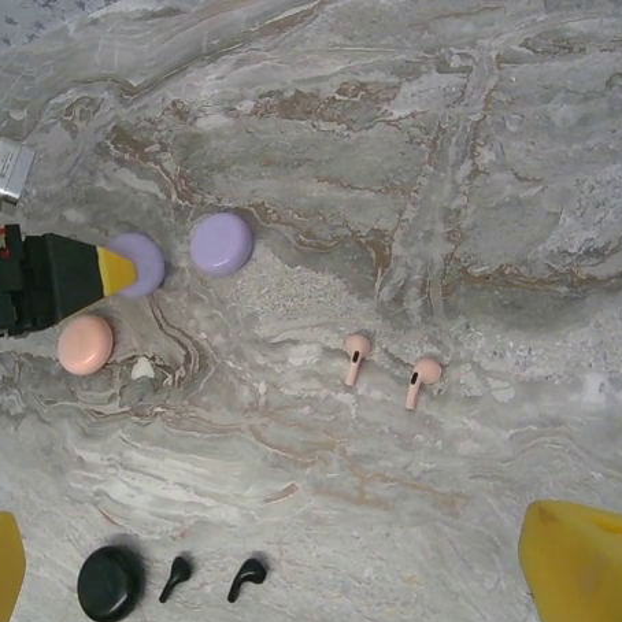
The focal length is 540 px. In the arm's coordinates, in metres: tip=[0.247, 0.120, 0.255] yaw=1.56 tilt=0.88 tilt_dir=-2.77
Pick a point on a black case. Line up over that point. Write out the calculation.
Black case: at (110, 584)
Spot straight below the gripper: (452, 525)
Error right in the image ≈ -0.223 m
Error up in the image ≈ -0.032 m
Image right, in the arm's axes = (cos(yaw), sin(yaw)) = (cos(1.56), sin(1.56)) = (0.011, 1.000)
Image up, in the arm's axes = (-sin(yaw), cos(yaw)) = (-1.000, 0.011)
Move = error right × image right + error up × image up = -0.223 × (0.011, 1.000) + (-0.032) × (-1.000, 0.011) = (0.030, -0.223) m
Goal = tip + move = (0.247, 0.120) + (0.030, -0.223) = (0.277, -0.103) m
Length of the move = √(0.030² + (-0.223)²) = 0.225 m
Lined up already (within 0.02 m)? 0.225 ≥ 0.02, so no
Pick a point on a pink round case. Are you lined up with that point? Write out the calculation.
Pink round case: at (85, 344)
Spot straight below the gripper: (452, 525)
Error right in the image ≈ -0.257 m
Error up in the image ≈ 0.141 m
Image right, in the arm's axes = (cos(yaw), sin(yaw)) = (cos(1.56), sin(1.56)) = (0.011, 1.000)
Image up, in the arm's axes = (-sin(yaw), cos(yaw)) = (-1.000, 0.011)
Move = error right × image right + error up × image up = -0.257 × (0.011, 1.000) + 0.141 × (-1.000, 0.011) = (-0.144, -0.255) m
Goal = tip + move = (0.247, 0.120) + (-0.144, -0.255) = (0.103, -0.135) m
Length of the move = √((-0.144)² + (-0.255)²) = 0.293 m
Lined up (within 0.02 m)? 0.293 ≥ 0.02, so no
